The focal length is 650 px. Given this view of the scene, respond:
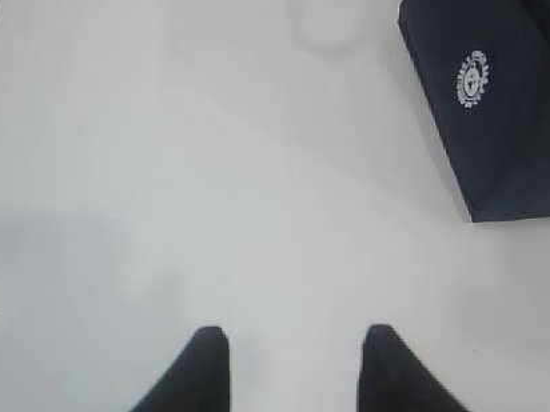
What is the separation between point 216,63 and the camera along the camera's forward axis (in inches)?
20.62

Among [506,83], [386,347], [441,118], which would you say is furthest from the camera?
[441,118]

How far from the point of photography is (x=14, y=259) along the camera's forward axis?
1.386 ft

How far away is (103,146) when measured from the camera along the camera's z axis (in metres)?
0.48

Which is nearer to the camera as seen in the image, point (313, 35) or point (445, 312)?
point (445, 312)

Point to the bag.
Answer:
(547,60)

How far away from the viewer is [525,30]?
33.6cm

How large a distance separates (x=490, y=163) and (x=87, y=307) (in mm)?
254

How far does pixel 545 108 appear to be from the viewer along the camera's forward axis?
332 mm

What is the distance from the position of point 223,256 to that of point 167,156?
96mm

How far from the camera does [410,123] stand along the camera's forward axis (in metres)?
0.47

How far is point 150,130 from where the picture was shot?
1.590 ft

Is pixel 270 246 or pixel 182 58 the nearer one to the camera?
pixel 270 246

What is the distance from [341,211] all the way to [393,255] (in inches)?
1.82

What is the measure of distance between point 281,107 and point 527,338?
0.771 ft

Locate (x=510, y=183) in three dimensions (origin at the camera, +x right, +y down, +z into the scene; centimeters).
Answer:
(13.4, -1.3, 37.4)

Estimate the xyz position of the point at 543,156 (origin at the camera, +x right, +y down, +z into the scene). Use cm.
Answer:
(14.4, -2.6, 35.2)

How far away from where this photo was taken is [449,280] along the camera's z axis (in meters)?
0.39
